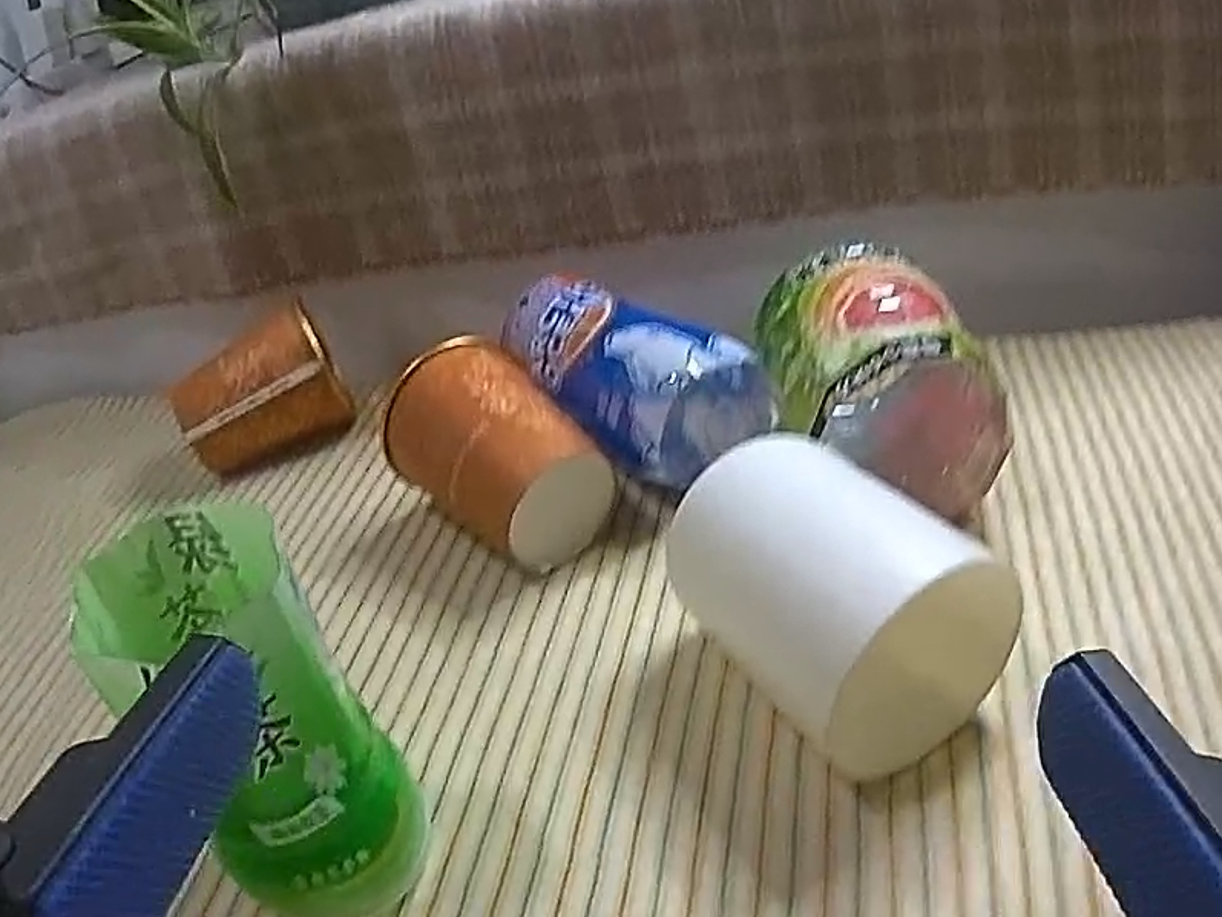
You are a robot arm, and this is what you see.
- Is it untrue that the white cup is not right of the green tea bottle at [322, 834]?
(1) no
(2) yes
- 2
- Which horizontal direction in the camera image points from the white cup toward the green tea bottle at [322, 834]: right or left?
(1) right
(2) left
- 2
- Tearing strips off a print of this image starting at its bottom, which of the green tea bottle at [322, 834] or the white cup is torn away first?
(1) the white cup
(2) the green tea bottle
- 2
